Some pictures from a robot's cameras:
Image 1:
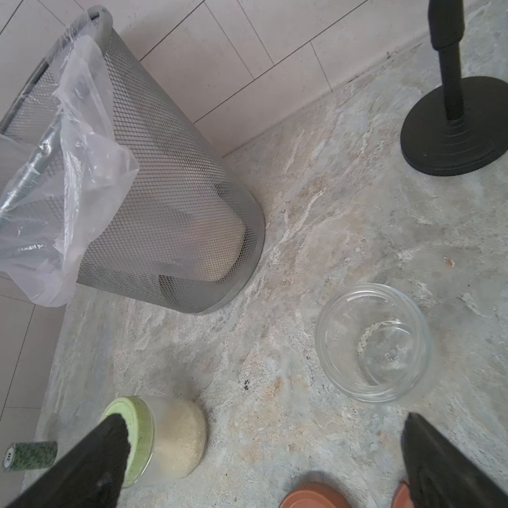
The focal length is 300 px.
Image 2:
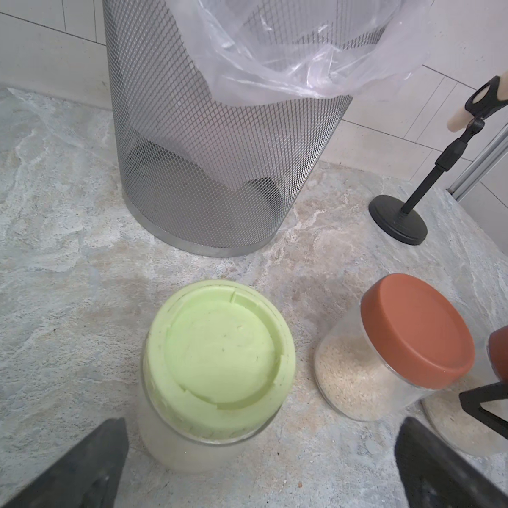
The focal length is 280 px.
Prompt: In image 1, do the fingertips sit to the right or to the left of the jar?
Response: Right.

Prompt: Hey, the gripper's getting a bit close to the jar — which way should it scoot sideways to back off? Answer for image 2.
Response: Left.

